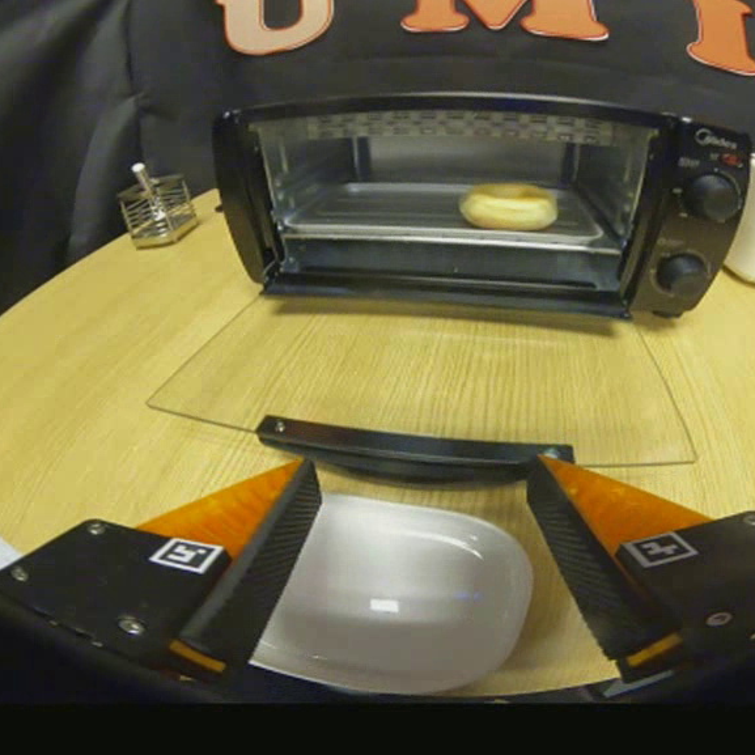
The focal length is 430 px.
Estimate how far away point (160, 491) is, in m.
0.213
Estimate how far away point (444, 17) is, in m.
0.612
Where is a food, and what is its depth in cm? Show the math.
Position in the image: (508, 207)
Edge pixels: (459, 207), (558, 207)
Span in pixels = 558 - 459 = 99 px
True span ~ 8.3 cm
Distance = focal length * true span / span in pixels = 430 * 8.3 / 99 = 36.1 cm
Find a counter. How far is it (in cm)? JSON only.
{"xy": [70, 408], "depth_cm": 27.0}
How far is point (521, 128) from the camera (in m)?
0.287
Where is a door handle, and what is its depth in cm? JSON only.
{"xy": [412, 448], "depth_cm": 20.8}
